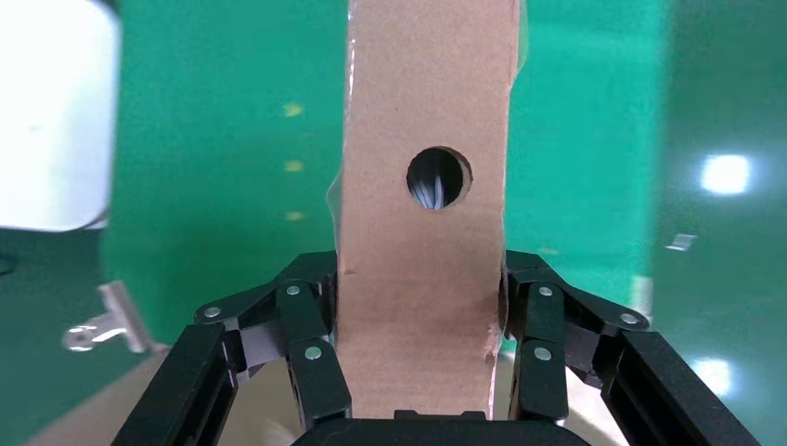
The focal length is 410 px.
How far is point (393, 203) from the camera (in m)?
0.12
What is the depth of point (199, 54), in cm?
44.6
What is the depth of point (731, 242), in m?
0.51
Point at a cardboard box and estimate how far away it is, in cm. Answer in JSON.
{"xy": [430, 325], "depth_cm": 12.5}
